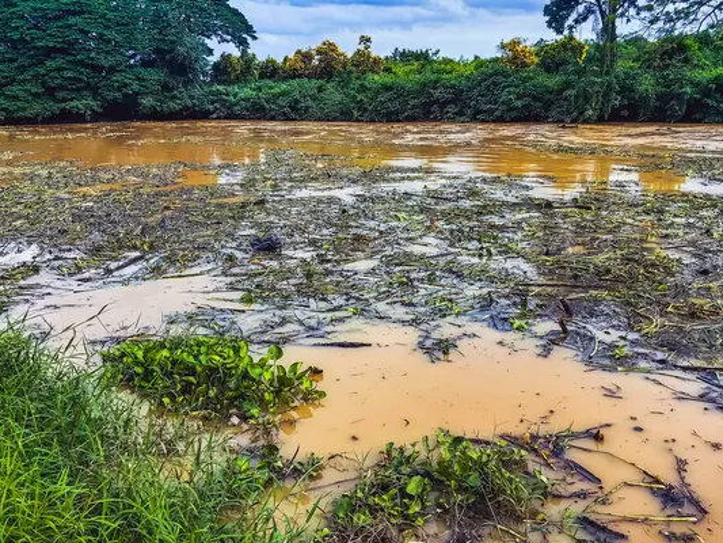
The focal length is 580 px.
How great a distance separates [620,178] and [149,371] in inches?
323

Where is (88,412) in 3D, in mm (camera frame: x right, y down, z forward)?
(-1049, 540, 2240)

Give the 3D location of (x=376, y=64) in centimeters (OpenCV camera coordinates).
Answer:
(77, -1066, 3005)

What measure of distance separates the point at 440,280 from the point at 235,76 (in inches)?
1218

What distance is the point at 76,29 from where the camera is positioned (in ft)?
88.3

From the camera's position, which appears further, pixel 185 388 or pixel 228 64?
pixel 228 64

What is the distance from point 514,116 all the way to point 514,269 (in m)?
19.6

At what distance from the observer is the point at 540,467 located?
2211 millimetres

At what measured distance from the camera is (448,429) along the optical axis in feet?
8.16

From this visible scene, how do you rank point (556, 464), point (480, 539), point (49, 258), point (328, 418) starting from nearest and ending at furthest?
point (480, 539) < point (556, 464) < point (328, 418) < point (49, 258)

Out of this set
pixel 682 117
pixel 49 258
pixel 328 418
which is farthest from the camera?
pixel 682 117

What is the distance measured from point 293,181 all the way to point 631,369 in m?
6.95

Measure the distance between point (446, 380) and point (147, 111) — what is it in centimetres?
2836

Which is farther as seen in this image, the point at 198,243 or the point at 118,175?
the point at 118,175

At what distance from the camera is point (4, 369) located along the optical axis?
244 centimetres

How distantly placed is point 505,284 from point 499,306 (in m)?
0.41

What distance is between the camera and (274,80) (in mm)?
32233

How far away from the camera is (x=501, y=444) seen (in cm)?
224

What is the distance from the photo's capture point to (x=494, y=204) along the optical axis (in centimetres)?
692

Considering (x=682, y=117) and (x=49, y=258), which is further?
(x=682, y=117)

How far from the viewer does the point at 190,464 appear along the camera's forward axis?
221 cm

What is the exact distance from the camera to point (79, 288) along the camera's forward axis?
4.20m

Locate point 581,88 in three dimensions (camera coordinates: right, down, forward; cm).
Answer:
(750, -623, 1993)
